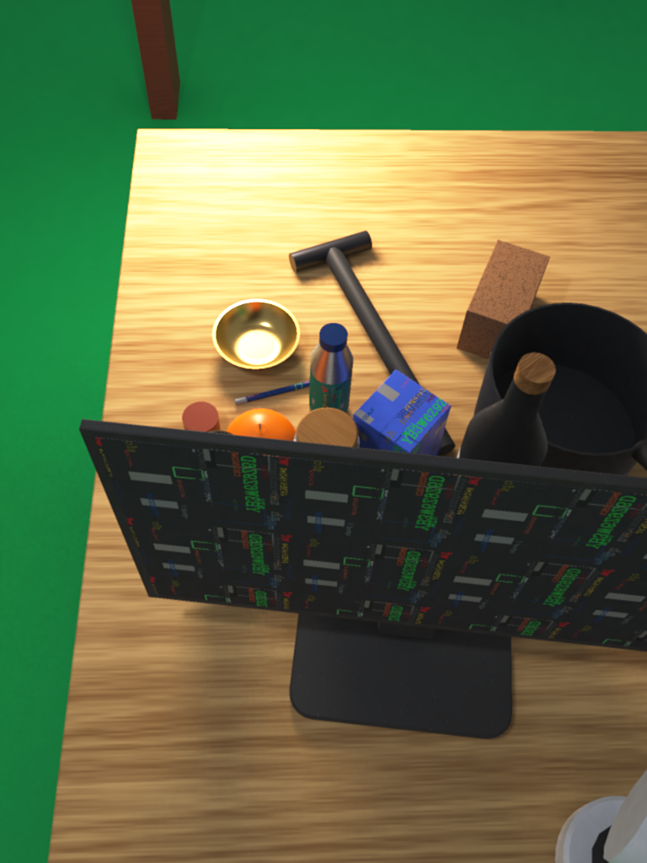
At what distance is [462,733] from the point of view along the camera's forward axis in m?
0.824

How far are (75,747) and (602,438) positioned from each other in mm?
667

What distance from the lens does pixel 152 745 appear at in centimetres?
81.9

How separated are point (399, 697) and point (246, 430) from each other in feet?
1.036

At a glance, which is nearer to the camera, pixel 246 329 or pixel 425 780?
pixel 425 780

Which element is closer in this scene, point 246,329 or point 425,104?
point 246,329

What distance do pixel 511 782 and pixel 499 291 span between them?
548 mm

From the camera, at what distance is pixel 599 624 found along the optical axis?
0.756 m

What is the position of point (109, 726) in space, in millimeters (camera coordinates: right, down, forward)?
(-207, 286, 826)

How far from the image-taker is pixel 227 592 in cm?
78.6

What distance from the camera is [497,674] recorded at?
854 millimetres

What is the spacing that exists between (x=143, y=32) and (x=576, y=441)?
196.3 cm

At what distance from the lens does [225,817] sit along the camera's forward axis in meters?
0.788

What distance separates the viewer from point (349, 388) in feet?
3.162

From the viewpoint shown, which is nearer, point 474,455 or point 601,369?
point 474,455

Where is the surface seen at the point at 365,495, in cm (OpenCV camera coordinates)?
(2.9, 4.4, 59.0)

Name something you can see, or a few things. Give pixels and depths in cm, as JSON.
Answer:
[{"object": "box", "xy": [501, 296], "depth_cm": 102.3}, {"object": "hammer", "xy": [360, 302], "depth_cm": 107.7}]

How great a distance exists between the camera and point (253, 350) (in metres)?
1.059
